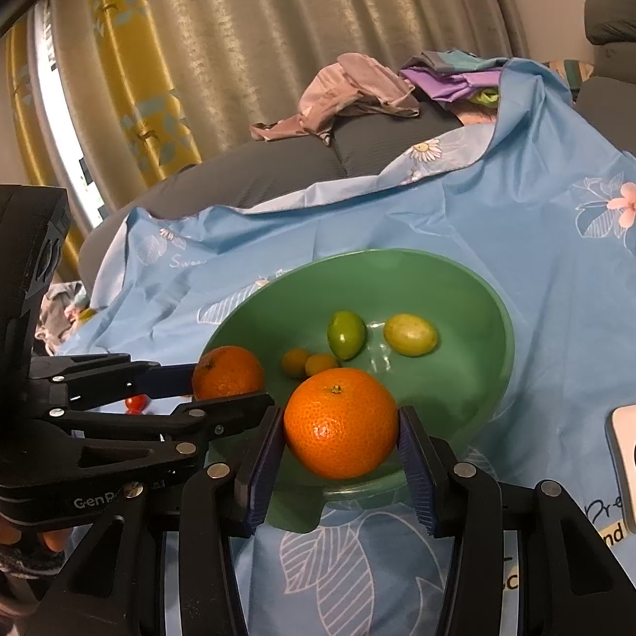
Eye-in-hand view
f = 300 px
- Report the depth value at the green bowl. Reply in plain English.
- The camera's distance to the green bowl comes out to 8.4 in.
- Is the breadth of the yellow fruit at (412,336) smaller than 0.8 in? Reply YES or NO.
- NO
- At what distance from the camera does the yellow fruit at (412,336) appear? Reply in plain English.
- From where the picture was taken, the yellow fruit at (412,336) is about 9.3 in away.
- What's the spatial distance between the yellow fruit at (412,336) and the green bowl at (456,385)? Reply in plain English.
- The distance separating the yellow fruit at (412,336) and the green bowl at (456,385) is roughly 2.0 in.
